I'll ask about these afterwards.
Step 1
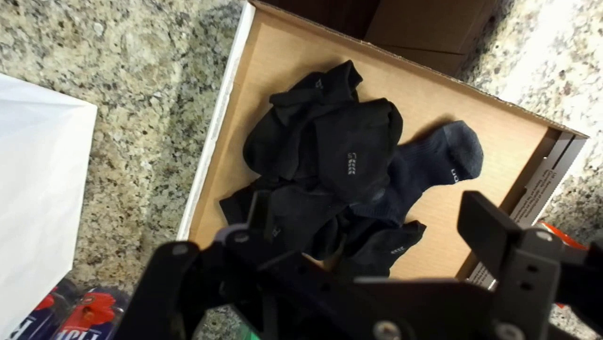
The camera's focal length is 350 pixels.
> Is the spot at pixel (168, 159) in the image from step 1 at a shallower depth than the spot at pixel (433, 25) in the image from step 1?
Yep
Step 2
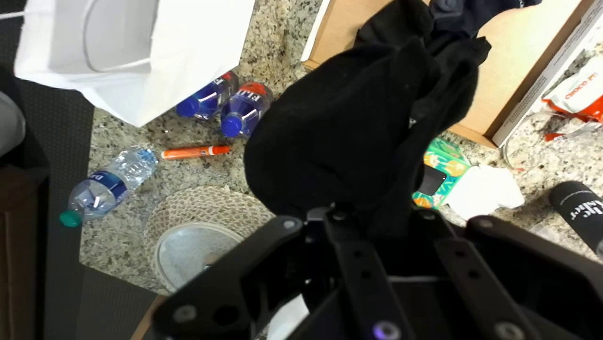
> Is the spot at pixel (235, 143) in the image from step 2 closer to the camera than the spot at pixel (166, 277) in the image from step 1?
Nope
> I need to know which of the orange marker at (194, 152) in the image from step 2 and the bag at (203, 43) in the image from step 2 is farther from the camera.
The orange marker
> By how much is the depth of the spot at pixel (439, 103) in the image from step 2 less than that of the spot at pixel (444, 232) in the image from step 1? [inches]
13.5 in
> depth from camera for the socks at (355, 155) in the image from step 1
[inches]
About 14.9 in
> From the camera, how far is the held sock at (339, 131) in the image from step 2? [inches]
About 5.6 in
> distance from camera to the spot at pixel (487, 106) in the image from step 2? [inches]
About 25.7 in
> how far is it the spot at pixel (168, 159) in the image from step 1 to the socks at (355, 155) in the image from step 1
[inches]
About 8.7 in
